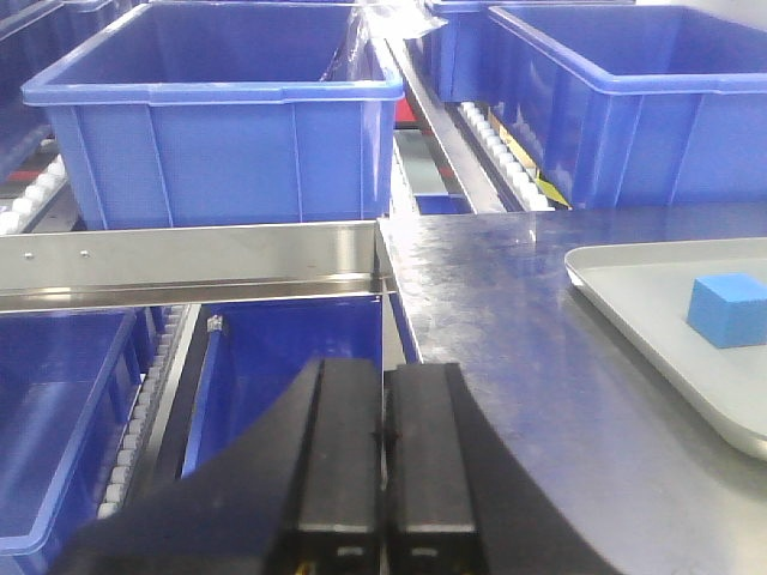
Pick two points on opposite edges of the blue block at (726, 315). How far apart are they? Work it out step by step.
Real size: about 4.9 cm
Edge pixels: (726, 273), (726, 347)
Size in the image = 347 - 273 = 74 px
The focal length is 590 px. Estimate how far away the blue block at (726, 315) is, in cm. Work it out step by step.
Depth = focal length * real size / size in the image = 590 * 4.9 / 74 = 39.1 cm
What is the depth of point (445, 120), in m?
0.908
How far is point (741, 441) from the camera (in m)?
0.298
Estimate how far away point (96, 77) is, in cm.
70.2
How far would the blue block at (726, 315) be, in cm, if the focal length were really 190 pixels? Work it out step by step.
Depth = focal length * real size / size in the image = 190 * 4.9 / 74 = 12.6 cm
